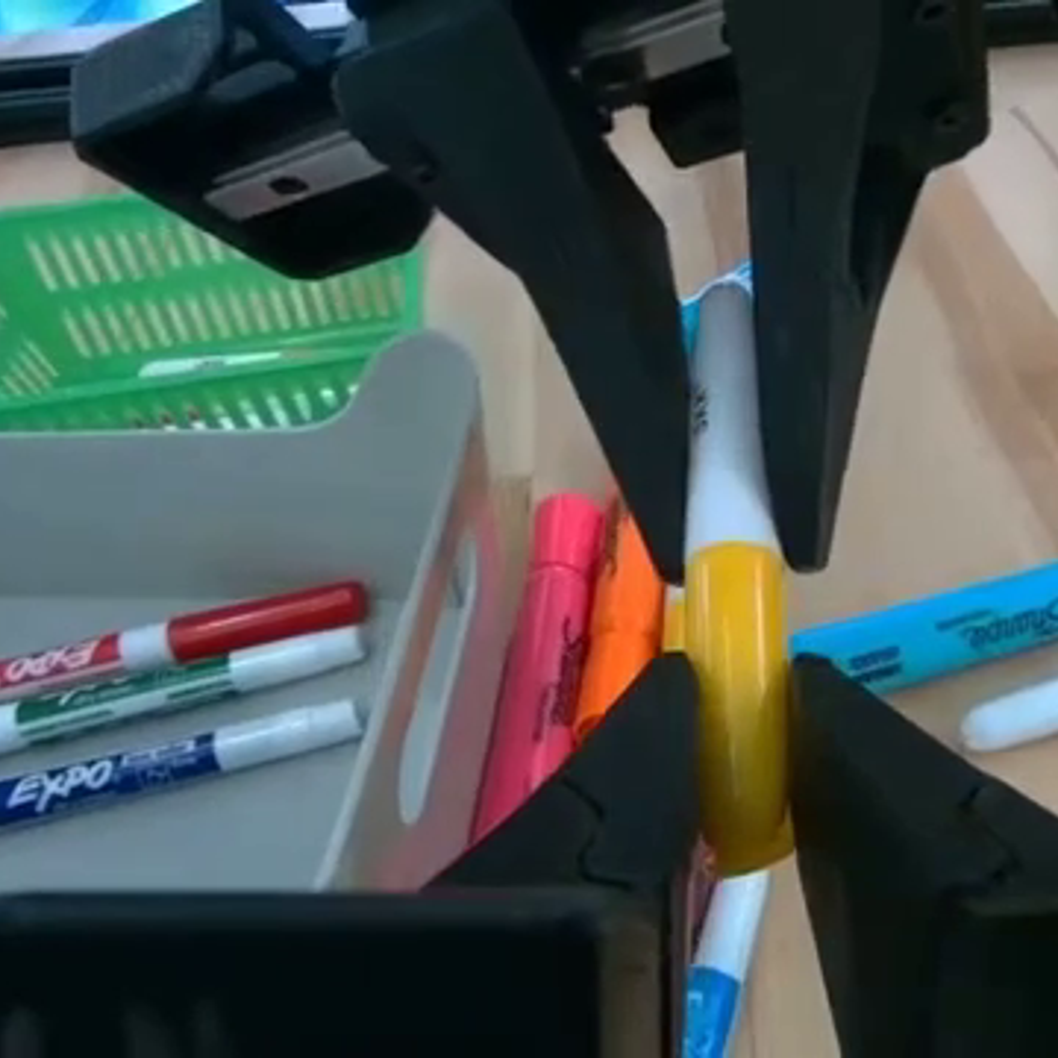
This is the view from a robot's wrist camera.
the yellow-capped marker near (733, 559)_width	1 centimeter
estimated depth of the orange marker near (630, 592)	23 centimeters
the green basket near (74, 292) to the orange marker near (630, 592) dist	22 centimeters
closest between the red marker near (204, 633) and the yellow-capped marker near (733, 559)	the yellow-capped marker
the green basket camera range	31 centimeters
